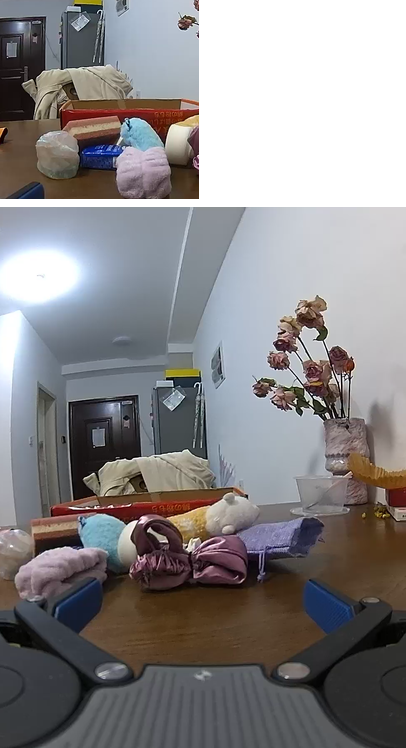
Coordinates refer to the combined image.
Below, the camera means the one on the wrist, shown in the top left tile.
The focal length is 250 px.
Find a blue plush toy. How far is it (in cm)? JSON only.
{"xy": [140, 135], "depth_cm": 35.5}
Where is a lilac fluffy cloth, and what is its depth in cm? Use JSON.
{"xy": [144, 175], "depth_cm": 24.6}
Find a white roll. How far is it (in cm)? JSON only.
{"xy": [177, 144], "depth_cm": 35.1}
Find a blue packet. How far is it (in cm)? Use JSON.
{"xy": [100, 156], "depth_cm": 35.1}
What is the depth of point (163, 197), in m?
0.268
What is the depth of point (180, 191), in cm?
28.3
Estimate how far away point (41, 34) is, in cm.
449.5
